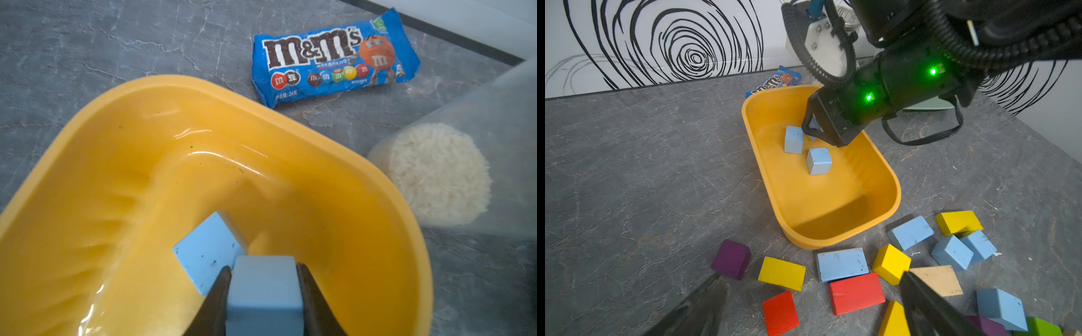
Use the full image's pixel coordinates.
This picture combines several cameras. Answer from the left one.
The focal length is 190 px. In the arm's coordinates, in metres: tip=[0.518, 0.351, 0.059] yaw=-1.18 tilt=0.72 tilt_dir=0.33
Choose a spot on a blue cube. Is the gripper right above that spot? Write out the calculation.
Blue cube: pixel (263, 294)
Going straight down, the gripper lands at: (263, 274)
Offset right in the picture ≈ -0.001 m
Offset up in the picture ≈ -0.002 m
Picture right, in the arm's axes = (cos(yaw), sin(yaw)) = (cos(-1.18), sin(-1.18)) = (0.381, -0.925)
Picture up, in the arm's axes = (-sin(yaw), cos(yaw)) = (0.925, 0.381)
Move = offset right * picture right + offset up * picture up = -0.001 * (0.381, -0.925) + (-0.002) * (0.925, 0.381) = (-0.002, 0.000) m
New position = tip + move = (0.518, 0.351) + (-0.002, 0.000) = (0.516, 0.351) m
Length of the move = sqrt((-0.002)^2 + 0.000^2) = 0.002 m
Lined up (within 0.02 m)? 0.002 < 0.02, so yes
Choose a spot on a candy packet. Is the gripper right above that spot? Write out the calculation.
Candy packet: pixel (334, 58)
Going straight down, the gripper lands at: (263, 274)
Offset right in the picture ≈ 0.058 m
Offset up in the picture ≈ 0.145 m
Picture right, in the arm's axes = (cos(yaw), sin(yaw)) = (cos(-1.18), sin(-1.18)) = (0.381, -0.925)
Picture up, in the arm's axes = (-sin(yaw), cos(yaw)) = (0.925, 0.381)
Move = offset right * picture right + offset up * picture up = 0.058 * (0.381, -0.925) + 0.145 * (0.925, 0.381) = (0.156, 0.002) m
New position = tip + move = (0.518, 0.351) + (0.156, 0.002) = (0.674, 0.353) m
Length of the move = sqrt(0.156^2 + 0.002^2) = 0.156 m
Lined up (within 0.02 m)? 0.156 >= 0.02, so no
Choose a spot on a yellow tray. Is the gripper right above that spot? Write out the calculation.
Yellow tray: pixel (87, 121)
Going straight down, the gripper lands at: (263, 274)
Offset right in the picture ≈ -0.078 m
Offset up in the picture ≈ 0.062 m
Picture right, in the arm's axes = (cos(yaw), sin(yaw)) = (cos(-1.18), sin(-1.18)) = (0.381, -0.925)
Picture up, in the arm's axes = (-sin(yaw), cos(yaw)) = (0.925, 0.381)
Move = offset right * picture right + offset up * picture up = -0.078 * (0.381, -0.925) + 0.062 * (0.925, 0.381) = (0.028, 0.096) m
New position = tip + move = (0.518, 0.351) + (0.028, 0.096) = (0.546, 0.447) m
Length of the move = sqrt(0.028^2 + 0.096^2) = 0.100 m
Lined up (within 0.02 m)? 0.100 >= 0.02, so no
